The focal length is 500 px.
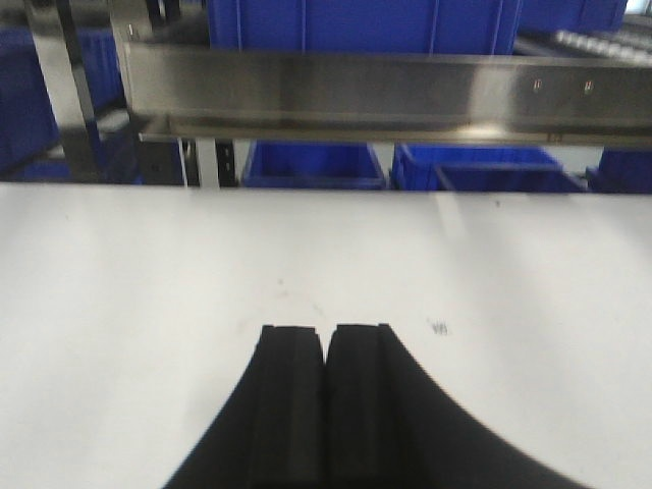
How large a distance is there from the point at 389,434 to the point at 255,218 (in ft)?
1.70

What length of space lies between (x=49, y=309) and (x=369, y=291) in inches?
11.66

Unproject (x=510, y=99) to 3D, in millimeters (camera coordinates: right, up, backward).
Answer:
(205, 143, -563)

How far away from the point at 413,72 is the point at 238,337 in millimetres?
327

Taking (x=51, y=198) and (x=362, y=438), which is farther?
(x=51, y=198)

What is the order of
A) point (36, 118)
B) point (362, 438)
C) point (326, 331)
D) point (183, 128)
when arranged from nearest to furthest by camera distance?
point (362, 438)
point (326, 331)
point (183, 128)
point (36, 118)

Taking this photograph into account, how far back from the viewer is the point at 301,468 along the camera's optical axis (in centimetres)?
7.3

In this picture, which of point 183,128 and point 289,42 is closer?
point 289,42

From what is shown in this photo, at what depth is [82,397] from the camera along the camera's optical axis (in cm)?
38.9

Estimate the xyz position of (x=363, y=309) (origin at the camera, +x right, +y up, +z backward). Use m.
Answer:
(0.036, -0.077, -0.481)

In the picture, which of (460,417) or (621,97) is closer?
(460,417)

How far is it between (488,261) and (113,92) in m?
1.14

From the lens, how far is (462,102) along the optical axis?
56.1 cm

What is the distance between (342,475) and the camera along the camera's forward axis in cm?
7.4

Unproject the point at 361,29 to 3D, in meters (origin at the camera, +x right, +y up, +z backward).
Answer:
(0.038, 0.212, -0.540)

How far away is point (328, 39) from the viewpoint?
543mm

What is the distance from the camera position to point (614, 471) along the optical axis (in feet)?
1.20

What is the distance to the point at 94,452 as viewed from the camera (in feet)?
1.16

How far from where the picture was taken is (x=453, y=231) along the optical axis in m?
0.59

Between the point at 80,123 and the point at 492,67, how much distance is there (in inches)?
20.49

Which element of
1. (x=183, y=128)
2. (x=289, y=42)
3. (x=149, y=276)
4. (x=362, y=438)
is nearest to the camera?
(x=362, y=438)

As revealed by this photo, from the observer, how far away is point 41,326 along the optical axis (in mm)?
444

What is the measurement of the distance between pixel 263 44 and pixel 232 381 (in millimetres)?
348
